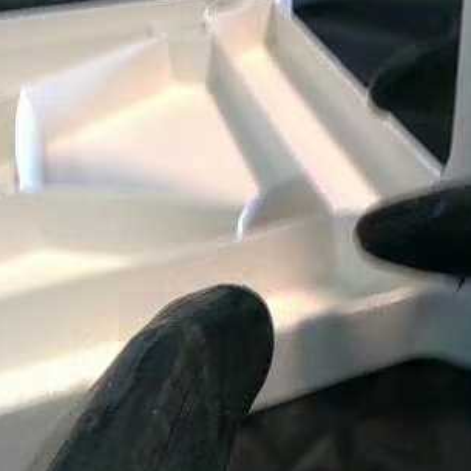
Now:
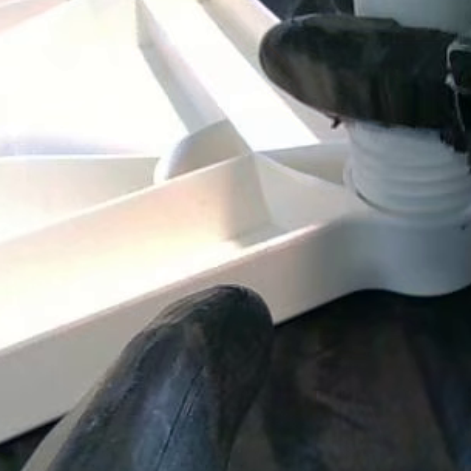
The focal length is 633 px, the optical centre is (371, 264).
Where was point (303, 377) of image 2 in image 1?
[361, 435]
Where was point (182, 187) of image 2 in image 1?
[258, 240]
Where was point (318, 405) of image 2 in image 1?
[375, 465]
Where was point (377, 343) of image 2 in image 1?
[433, 409]
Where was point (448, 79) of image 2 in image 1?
moved
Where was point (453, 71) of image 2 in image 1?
moved
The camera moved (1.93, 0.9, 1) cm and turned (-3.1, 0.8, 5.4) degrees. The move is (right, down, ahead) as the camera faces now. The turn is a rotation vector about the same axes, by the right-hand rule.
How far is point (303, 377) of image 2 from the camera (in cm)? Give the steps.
In image 1: (361, 435)
Lens distortion: small
Without the rotation = (361, 435) rotated by (3.1, -0.8, -5.4) degrees = (367, 399)
Shift in x = 367 − 303 = 64 px
Pixels from centre = 367 − 371 = -4 px
Depth = (focal length × move right − pixels from centre × move ahead) / shift = (633 × 1.93 − (-4) × 1) / 64 = (1221.69 − (-4)) / 64 = 1225.69 / 64 = 19.2 cm
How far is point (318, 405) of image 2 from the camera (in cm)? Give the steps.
In image 1: (375, 465)
Lens distortion: small
Without the rotation = (375, 465) rotated by (3.1, -0.8, -5.4) degrees = (383, 427)
Shift in x = 383 − 318 = 65 px
Pixels from centre = 383 − 371 = 12 px
Depth = (focal length × move right − pixels from centre × move ahead) / shift = (633 × 1.93 − 12 × 1) / 65 = (1221.69 − 12) / 65 = 1209.69 / 65 = 18.6 cm
